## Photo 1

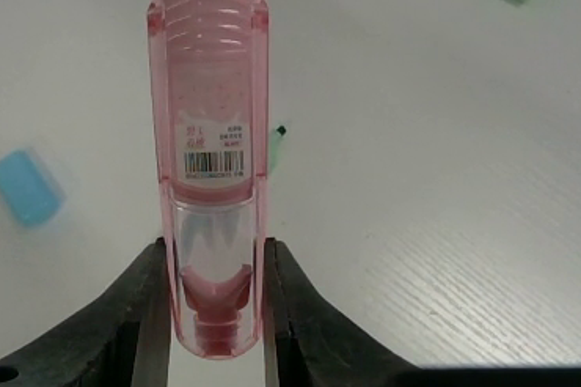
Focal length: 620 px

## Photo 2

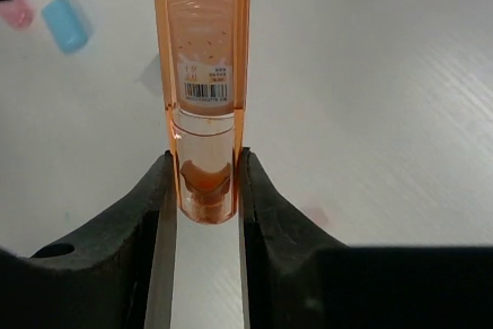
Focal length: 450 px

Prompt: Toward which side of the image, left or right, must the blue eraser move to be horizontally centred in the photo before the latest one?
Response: right

